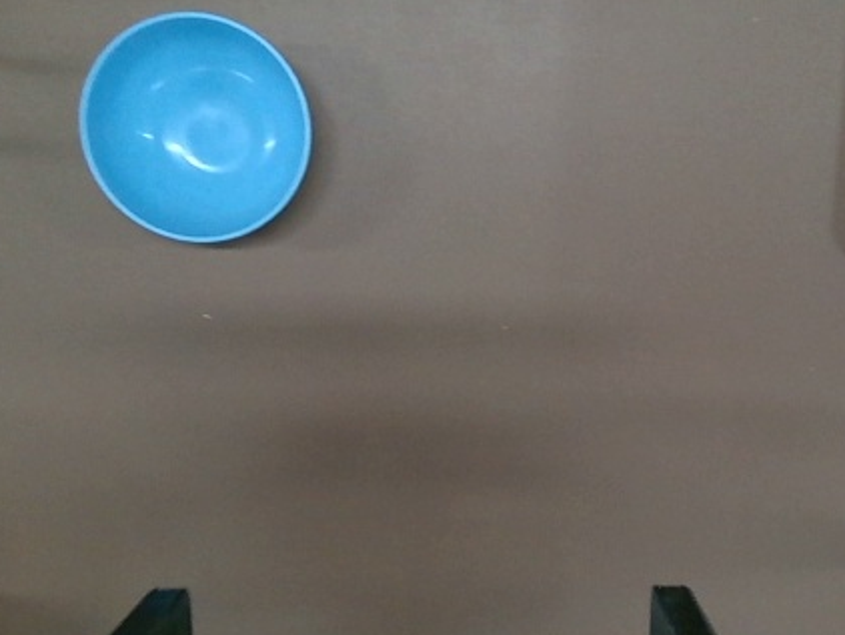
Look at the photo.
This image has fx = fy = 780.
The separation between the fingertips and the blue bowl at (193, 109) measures 16.6 inches.
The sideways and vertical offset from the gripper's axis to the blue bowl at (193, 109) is 6.7 inches left and 6.3 inches up.
